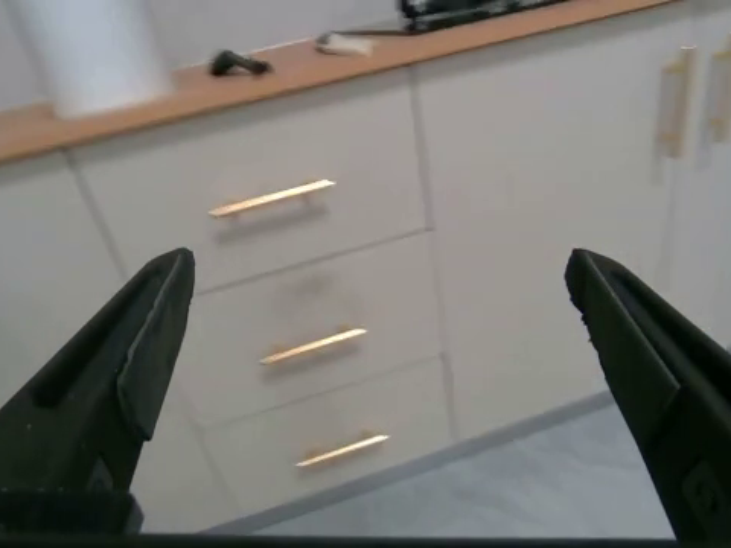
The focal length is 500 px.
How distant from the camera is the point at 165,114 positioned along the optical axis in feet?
1.67

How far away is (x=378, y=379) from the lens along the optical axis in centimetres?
76.7

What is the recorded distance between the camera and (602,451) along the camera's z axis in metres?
0.96

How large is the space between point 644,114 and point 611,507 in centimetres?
64.8

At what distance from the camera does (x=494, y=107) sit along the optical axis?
2.050 feet

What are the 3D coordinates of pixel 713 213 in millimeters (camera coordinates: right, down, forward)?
(572, -99, 840)

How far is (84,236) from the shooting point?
1.790 ft

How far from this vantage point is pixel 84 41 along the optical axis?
0.49 meters

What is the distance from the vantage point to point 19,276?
1.792ft

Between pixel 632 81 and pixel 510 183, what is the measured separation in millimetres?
203

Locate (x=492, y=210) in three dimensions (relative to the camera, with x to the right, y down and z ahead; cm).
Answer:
(17.4, -8.7, 69.5)

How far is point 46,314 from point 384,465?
570 mm

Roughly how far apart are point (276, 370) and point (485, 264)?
1.104 ft

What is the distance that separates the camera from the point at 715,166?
2.593ft

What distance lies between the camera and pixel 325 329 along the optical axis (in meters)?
0.70

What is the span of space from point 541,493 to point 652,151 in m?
0.61

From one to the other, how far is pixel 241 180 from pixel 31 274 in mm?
260

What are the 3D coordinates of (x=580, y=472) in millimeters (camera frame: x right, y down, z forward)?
(396, 367, 932)

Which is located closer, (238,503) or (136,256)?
(136,256)
